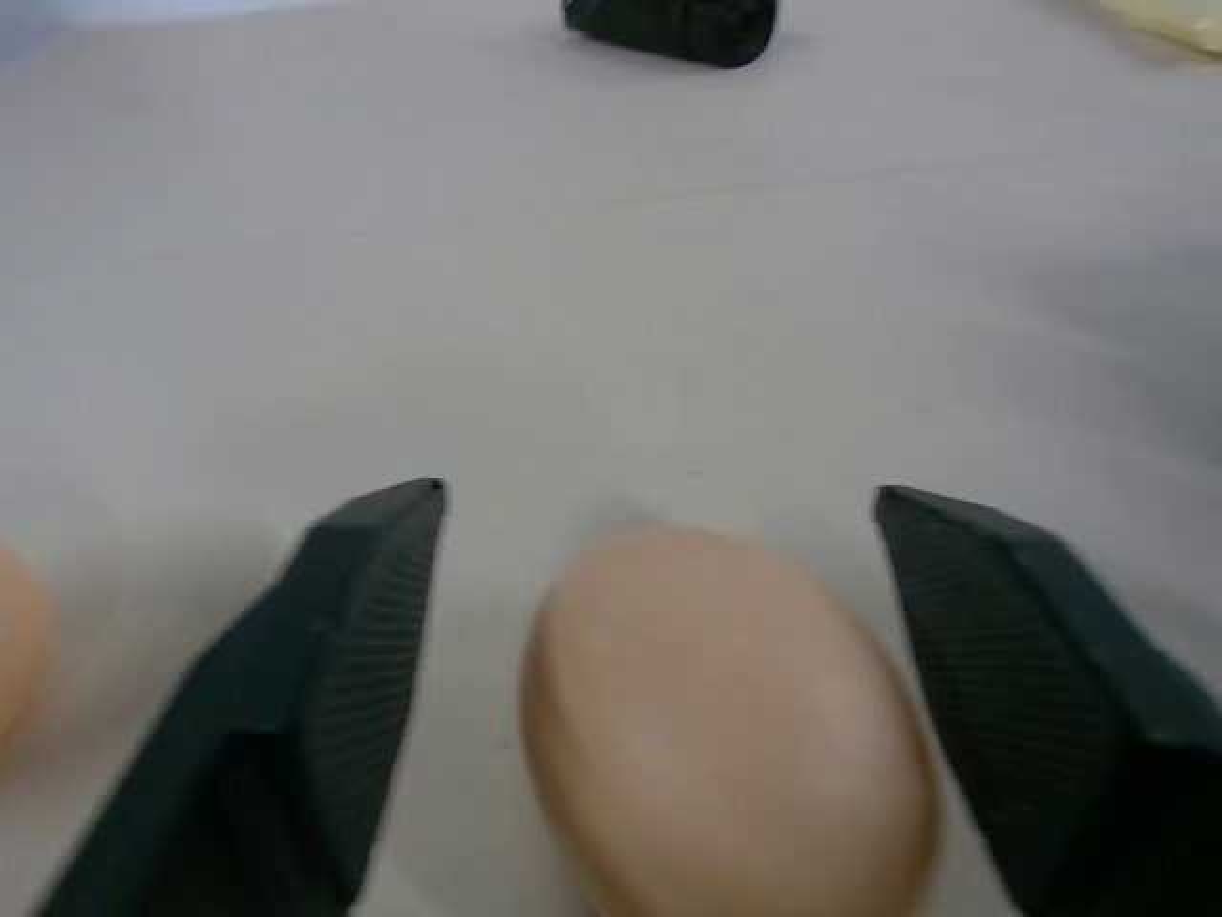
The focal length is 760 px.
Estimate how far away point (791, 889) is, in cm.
6.8
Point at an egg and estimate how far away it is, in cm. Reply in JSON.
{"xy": [728, 755], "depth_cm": 7.4}
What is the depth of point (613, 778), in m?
0.076
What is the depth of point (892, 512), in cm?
9.6
